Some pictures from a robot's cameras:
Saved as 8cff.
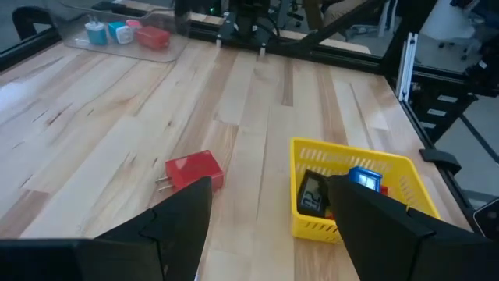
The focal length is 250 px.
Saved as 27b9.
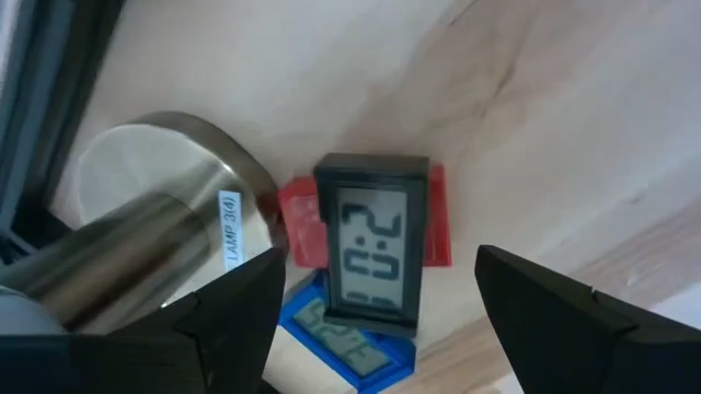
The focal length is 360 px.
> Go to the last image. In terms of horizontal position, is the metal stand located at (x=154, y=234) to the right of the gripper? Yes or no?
no
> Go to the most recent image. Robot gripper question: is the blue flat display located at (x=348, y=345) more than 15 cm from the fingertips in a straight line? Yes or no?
no
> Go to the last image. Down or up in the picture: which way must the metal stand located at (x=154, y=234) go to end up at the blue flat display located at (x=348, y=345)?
down
